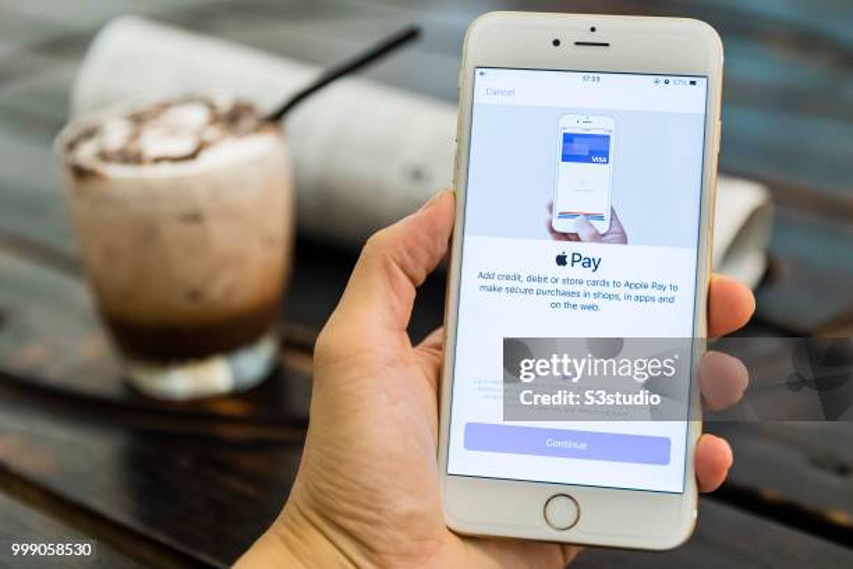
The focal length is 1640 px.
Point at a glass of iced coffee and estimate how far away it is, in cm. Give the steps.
Position in the image: (184, 239)
Edges: (159, 102), (212, 395)
Size in pixels = sqrt((212 - 159)**2 + (395 - 102)**2) = 298 px
Real size ~ 10.6 cm
Depth = focal length * real size / size in pixels = 1640 * 10.6 / 298 = 58.3 cm
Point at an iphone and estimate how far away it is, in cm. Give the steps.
Position in the image: (577, 297)
Edges: (565, 540), (594, 17)
Size in pixels = sqrt((594 - 565)**2 + (540 - 17)**2) = 524 px
Real size ~ 16.3 cm
Depth = focal length * real size / size in pixels = 1640 * 16.3 / 524 = 51.0 cm
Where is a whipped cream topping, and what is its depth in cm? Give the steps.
Position in the image: (163, 133)
Edges: (66, 152), (259, 113)
Size in pixels = sqrt((259 - 66)**2 + (152 - 113)**2) = 197 px
Real size ~ 7.1 cm
Depth = focal length * real size / size in pixels = 1640 * 7.1 / 197 = 59.1 cm
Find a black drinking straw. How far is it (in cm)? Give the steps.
Position in the image: (347, 69)
Edges: (266, 117), (418, 27)
Size in pixels = sqrt((418 - 266)**2 + (117 - 27)**2) = 177 px
Real size ~ 6.4 cm
Depth = focal length * real size / size in pixels = 1640 * 6.4 / 177 = 59.3 cm
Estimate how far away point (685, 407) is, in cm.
50.5
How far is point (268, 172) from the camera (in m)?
0.584
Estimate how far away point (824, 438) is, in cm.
55.7
